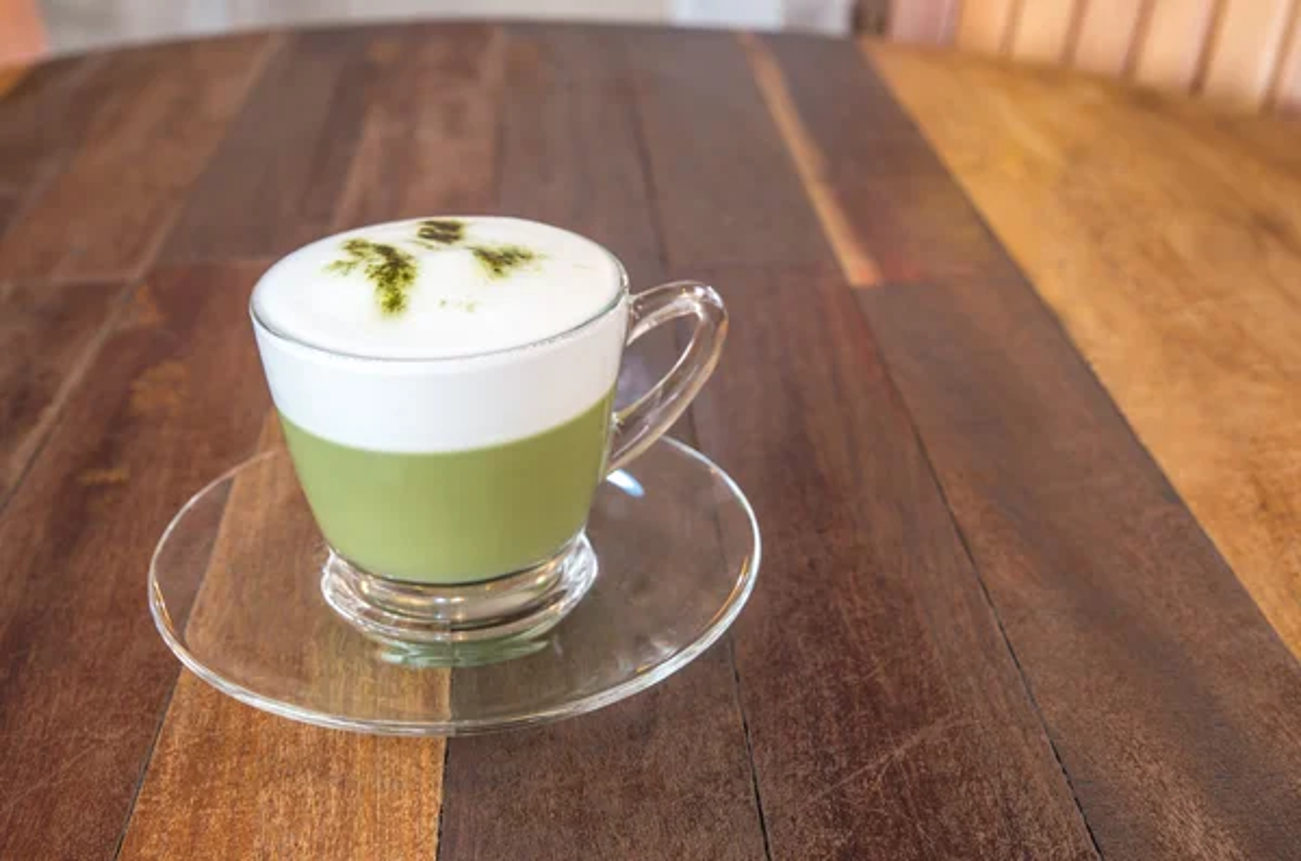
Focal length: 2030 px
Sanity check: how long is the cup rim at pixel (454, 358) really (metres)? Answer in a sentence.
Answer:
Taking its longest dimension, the cup rim at pixel (454, 358) measures about 0.084 metres.
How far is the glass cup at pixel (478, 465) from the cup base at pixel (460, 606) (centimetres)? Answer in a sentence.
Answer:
The Euclidean distance from the glass cup at pixel (478, 465) to the cup base at pixel (460, 606) measures 4.4 centimetres.
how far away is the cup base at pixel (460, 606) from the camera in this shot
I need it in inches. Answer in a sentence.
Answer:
The range from the camera to the cup base at pixel (460, 606) is 18.7 inches.
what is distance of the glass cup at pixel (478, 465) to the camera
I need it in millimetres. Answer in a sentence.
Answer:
Seen from the camera, the glass cup at pixel (478, 465) lies at a depth of 447 millimetres.
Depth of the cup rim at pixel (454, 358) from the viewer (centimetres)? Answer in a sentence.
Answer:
The range from the camera to the cup rim at pixel (454, 358) is 42.6 centimetres.
